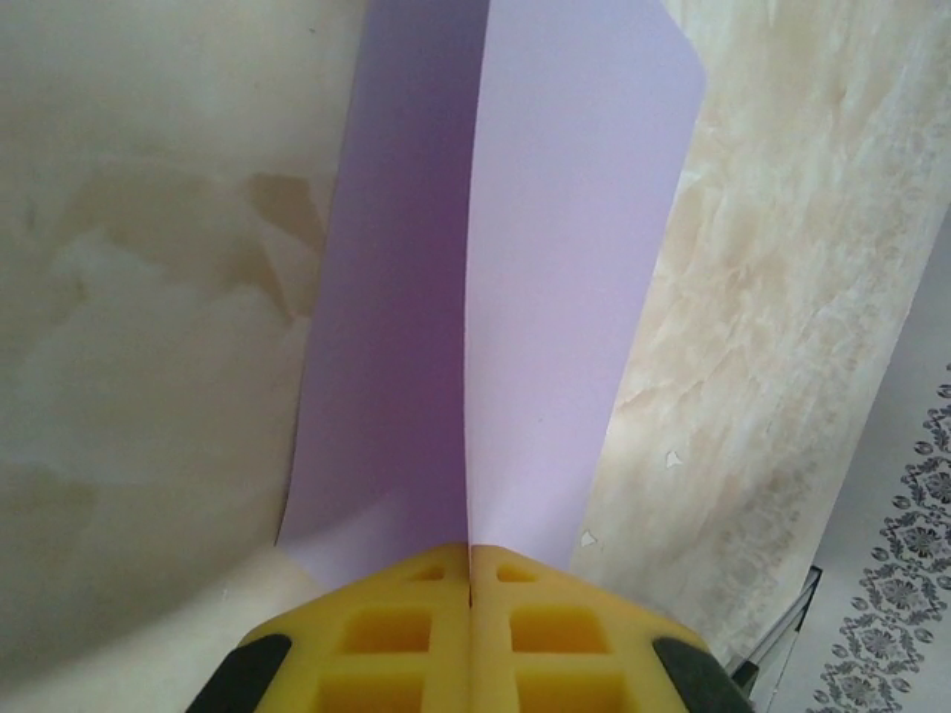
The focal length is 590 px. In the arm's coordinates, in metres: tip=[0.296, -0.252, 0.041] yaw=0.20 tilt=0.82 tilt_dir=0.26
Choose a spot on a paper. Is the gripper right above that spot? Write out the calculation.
Paper: pixel (516, 144)
Going straight down, the gripper lands at: (373, 507)
Offset right in the picture ≈ 0.039 m
Offset up in the picture ≈ 0.062 m
Picture right, in the arm's axes = (cos(yaw), sin(yaw)) = (cos(0.20), sin(0.20)) = (0.980, 0.199)
Picture up, in the arm's axes = (-sin(yaw), cos(yaw)) = (-0.199, 0.980)
Move = offset right × picture right + offset up × picture up = 0.039 × (0.980, 0.199) + 0.062 × (-0.199, 0.980) = (0.026, 0.069) m
New position = tip + move = (0.296, -0.252) + (0.026, 0.069) = (0.322, -0.183) m
Length of the move = √(0.026² + 0.069²) = 0.074 m
Lined up (within 0.02 m)? 0.074 ≥ 0.02, so no
